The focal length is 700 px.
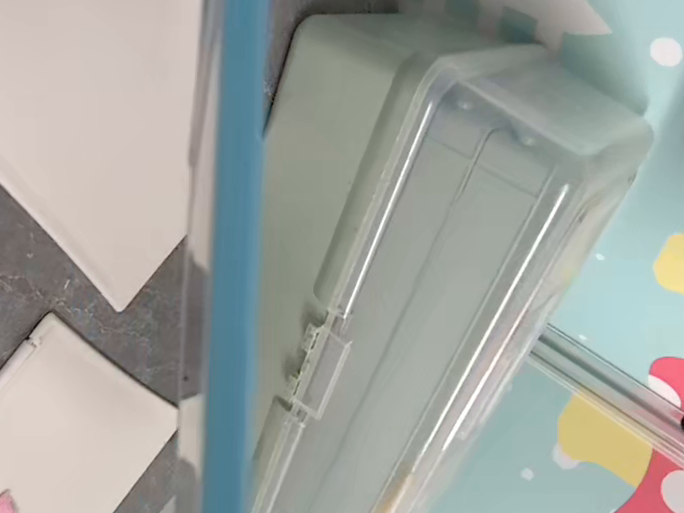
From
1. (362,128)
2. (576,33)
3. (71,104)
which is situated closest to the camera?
(71,104)

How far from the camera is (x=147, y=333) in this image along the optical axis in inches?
19.98

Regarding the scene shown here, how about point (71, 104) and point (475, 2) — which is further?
point (475, 2)

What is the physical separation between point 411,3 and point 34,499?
474mm

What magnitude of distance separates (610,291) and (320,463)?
33.3cm

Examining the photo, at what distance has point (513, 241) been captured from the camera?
1.433 ft

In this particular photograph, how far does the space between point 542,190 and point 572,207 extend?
2.2 centimetres

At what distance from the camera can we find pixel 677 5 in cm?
49.5

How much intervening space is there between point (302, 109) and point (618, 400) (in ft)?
1.660

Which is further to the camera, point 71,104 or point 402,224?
point 402,224

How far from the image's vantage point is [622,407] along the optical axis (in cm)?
78.9

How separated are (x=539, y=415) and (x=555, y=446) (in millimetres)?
36

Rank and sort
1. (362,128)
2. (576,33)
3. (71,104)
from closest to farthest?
(71,104) → (362,128) → (576,33)

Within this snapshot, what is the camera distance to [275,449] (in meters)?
0.549

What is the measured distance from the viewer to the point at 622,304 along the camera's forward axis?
0.711 m

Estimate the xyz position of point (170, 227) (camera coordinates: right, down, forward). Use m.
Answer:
(-0.120, -0.018, 0.473)

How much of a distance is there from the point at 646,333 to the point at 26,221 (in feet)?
1.918

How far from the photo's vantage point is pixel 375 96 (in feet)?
1.468

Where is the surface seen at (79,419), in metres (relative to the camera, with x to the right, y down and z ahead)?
(-0.193, 0.112, 0.482)

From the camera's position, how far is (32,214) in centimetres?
36.4

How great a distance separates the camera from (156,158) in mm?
428

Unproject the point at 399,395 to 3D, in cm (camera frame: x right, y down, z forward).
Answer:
(3.8, 9.5, 50.1)
